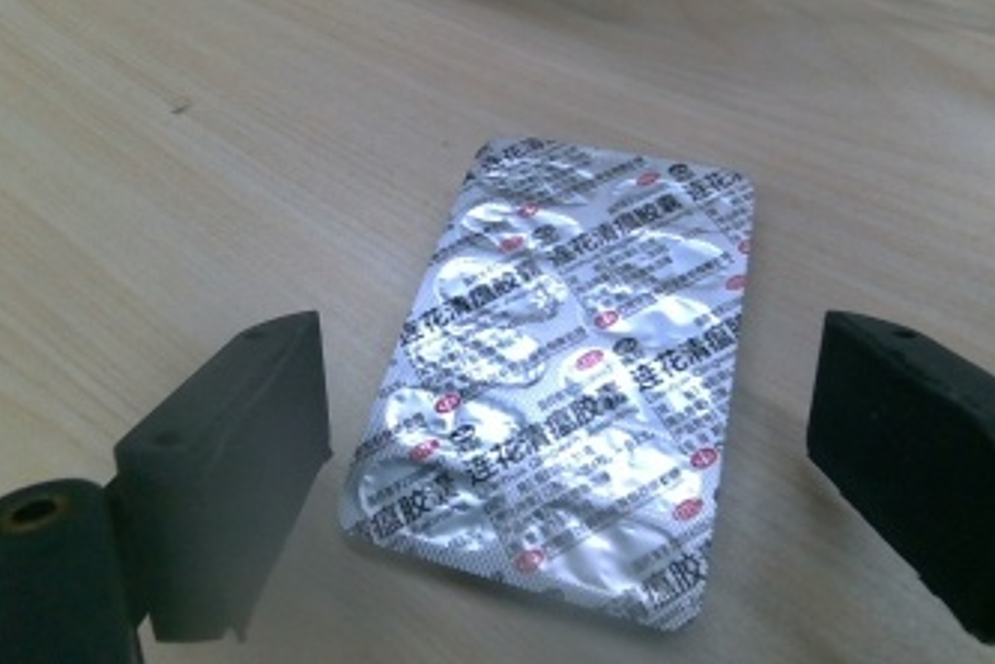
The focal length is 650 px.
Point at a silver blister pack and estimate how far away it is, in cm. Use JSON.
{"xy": [536, 477], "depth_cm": 10.3}
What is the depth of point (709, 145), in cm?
14.5
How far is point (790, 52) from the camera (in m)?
0.157
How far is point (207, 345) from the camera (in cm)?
13.2
